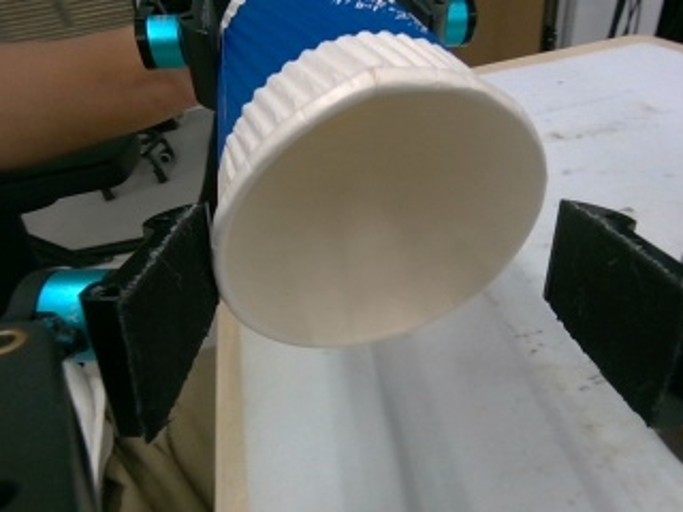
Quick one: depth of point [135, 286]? 7.1 cm
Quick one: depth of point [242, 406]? 22.7 cm
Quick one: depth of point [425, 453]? 19.4 cm
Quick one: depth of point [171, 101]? 32.3 cm
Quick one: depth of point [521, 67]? 54.8 cm
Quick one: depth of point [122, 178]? 37.8 cm
